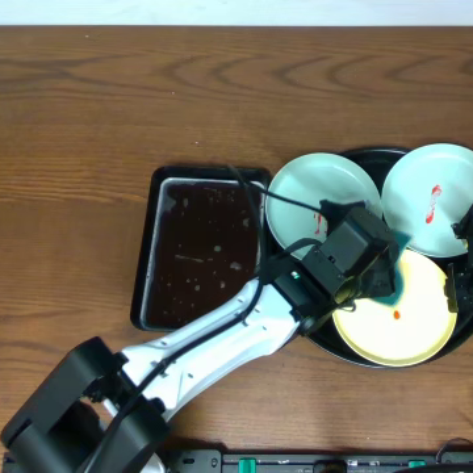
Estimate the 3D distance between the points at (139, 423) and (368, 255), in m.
0.302
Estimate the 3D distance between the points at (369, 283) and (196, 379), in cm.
30.2
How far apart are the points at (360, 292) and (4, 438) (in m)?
0.399
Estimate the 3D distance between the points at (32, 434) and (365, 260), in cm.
35.1
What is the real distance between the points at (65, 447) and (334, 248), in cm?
31.2
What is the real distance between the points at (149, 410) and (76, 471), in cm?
6.8
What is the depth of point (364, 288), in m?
0.708
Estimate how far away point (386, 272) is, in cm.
72.6
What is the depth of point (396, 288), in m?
0.721
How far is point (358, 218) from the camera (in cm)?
61.5
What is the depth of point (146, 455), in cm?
43.3
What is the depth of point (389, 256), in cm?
72.2
